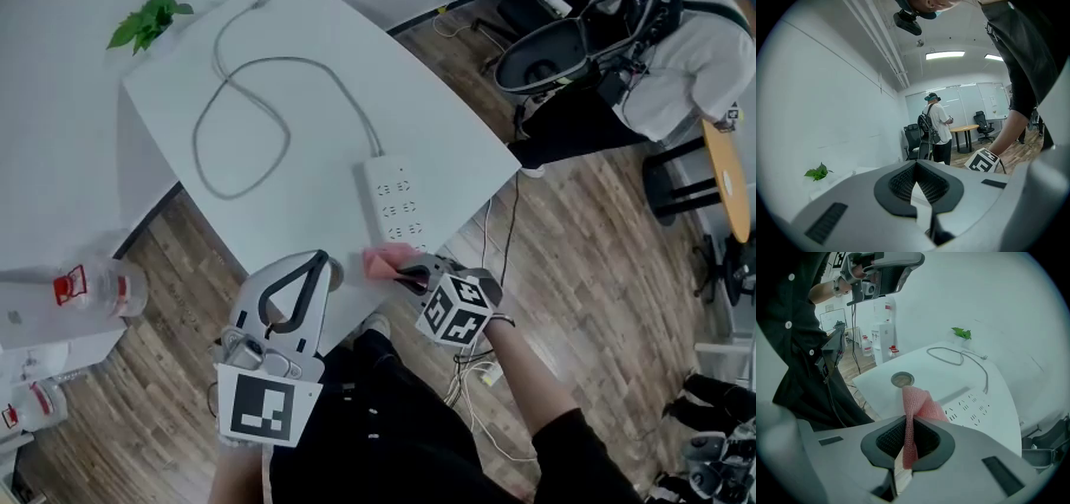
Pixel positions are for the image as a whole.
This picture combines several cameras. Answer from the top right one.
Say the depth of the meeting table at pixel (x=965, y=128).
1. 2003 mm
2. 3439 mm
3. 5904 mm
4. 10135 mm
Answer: 1
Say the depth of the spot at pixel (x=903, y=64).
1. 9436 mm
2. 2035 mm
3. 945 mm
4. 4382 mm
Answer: 2
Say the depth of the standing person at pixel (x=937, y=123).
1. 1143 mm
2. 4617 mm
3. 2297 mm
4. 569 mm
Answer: 1
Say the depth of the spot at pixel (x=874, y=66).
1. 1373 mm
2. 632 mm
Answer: 1
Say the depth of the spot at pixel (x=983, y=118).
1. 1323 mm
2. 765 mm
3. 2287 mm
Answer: 3
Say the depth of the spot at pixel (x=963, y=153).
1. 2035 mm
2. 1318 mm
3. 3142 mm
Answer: 1
